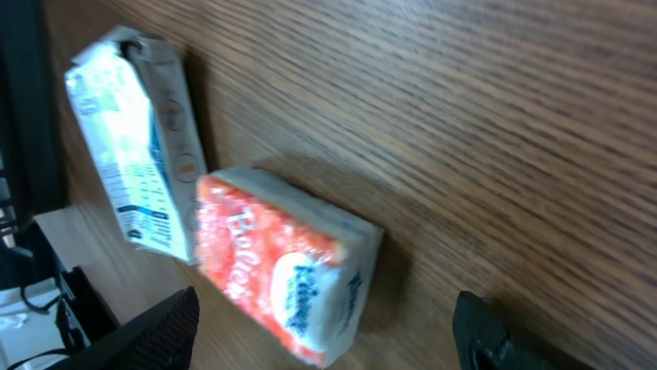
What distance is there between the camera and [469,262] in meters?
0.102

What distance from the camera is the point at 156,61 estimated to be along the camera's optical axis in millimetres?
150

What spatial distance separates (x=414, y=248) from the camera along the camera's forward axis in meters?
0.112

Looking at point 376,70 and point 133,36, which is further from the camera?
point 133,36

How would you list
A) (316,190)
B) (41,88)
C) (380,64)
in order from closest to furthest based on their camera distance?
(380,64) < (316,190) < (41,88)

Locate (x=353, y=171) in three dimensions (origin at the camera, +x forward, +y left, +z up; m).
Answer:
(0.121, -0.010, 0.005)

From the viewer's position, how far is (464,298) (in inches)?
3.46

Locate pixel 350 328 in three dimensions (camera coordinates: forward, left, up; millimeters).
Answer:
(123, -9, -53)

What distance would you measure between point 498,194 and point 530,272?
23 millimetres

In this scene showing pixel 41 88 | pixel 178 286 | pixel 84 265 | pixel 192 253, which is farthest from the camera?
pixel 84 265

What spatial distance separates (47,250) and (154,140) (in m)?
0.498

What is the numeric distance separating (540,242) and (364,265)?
0.052m

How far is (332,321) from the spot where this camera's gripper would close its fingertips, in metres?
0.017

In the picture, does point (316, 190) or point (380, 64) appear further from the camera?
point (316, 190)

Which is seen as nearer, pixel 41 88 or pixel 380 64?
pixel 380 64

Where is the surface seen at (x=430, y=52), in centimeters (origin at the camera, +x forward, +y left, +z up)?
(9.5, -3.0, 3.7)

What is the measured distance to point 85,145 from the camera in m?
0.293

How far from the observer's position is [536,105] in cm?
8.2

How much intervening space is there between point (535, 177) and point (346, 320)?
2.92 inches

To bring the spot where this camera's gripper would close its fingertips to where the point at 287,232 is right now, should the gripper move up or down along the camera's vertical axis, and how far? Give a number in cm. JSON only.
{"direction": "up", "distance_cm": 1.9}

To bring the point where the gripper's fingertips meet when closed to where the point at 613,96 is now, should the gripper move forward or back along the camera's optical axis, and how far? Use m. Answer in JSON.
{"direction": "back", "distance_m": 0.022}

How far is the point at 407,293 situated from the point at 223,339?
0.492 feet

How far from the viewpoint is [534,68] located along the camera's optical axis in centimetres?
8.1

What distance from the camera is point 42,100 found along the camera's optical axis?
0.312m

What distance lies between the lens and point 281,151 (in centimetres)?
14.1

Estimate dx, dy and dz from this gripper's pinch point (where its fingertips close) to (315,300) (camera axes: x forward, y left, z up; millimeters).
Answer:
(10, 3, -2)
